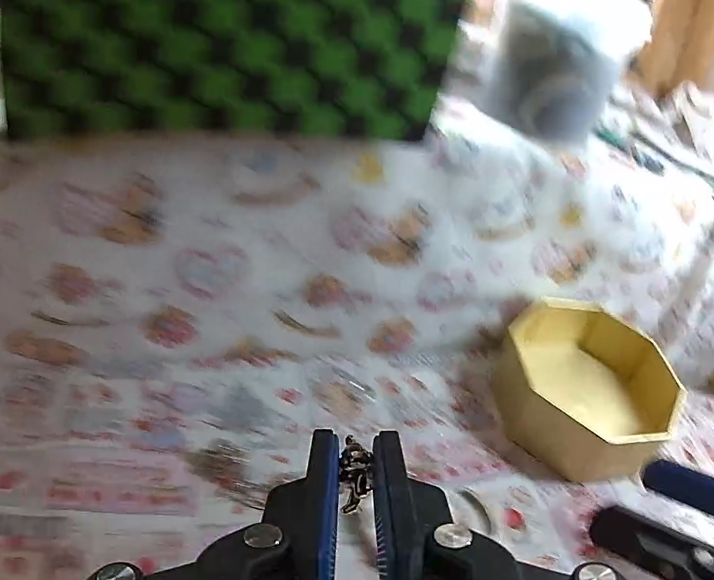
[request] Estimate the distance from the camera to pixel <33, 184>.
[reply] Pixel <33, 184> has a depth from the camera of 6.5in.
[request] the depth at pixel <101, 192>?
[reply] Looking through the camera, pixel <101, 192> is about 7.1in away.
[request] Length of the straight line joining pixel <372, 90> and pixel <485, 179>?
[reply] Pixel <372, 90> and pixel <485, 179> sit about 3.5in from each other.
[request] From where the camera sits, does pixel <372, 90> lie nearer than pixel <62, 292>?
[reply] Yes
[request] Is pixel <542, 461> less than 20in away from where the picture was taken?
[reply] Yes
